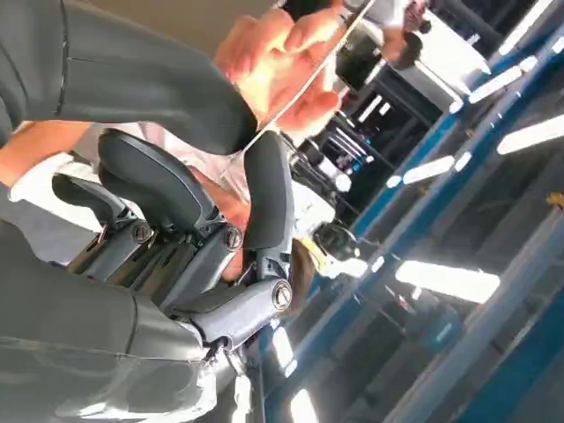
### Could you estimate how far the spot at pixel (506,336) is from the camera? Answer in a sentence.
The distance from the camera to the spot at pixel (506,336) is 2.34 meters.

### Is it the case that the spot at pixel (449,278) lies farther from the camera than the spot at pixel (476,333)?
Yes

### Find the depth of the spot at pixel (454,359). Answer in a sentence.
Along the camera's viewing axis, the spot at pixel (454,359) is 2.28 meters out.

### I'd like the distance from the camera to the spot at pixel (459,193). Answer in a sentence.
The z-distance from the camera to the spot at pixel (459,193) is 4.22 meters.

### Checking: how far is the spot at pixel (487,346) from the spot at pixel (506,336)? Answer in a sentence.
distance from the spot at pixel (487,346) to the spot at pixel (506,336) is roughly 0.12 meters

### How much distance separates the camera from the spot at pixel (487,346)? Answer in a sentence.
The camera sees the spot at pixel (487,346) at a depth of 2.33 meters.

